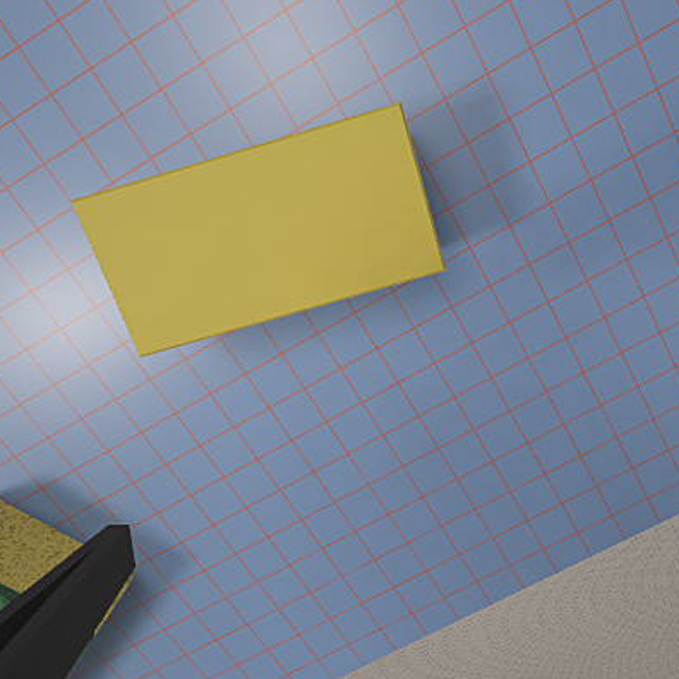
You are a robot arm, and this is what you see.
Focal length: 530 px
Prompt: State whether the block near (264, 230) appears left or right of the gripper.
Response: The answer is left.

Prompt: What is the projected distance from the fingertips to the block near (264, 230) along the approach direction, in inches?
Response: Something like 3.2 inches.

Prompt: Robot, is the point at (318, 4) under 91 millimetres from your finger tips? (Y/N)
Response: N

